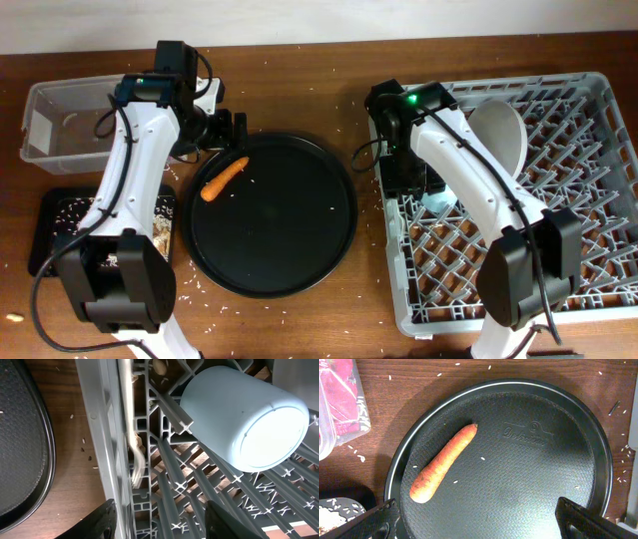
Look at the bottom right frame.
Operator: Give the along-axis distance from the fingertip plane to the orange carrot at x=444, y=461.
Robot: 11.8 cm from the fingertips.
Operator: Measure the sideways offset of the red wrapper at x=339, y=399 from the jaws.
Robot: I'd say 16.2 cm to the left.
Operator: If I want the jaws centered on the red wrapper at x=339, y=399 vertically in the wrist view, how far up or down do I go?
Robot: You need 4.2 cm up.
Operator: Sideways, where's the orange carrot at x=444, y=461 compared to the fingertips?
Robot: It comes to 4.6 cm to the left.
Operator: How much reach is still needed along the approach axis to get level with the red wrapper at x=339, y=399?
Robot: Roughly 12.3 cm.
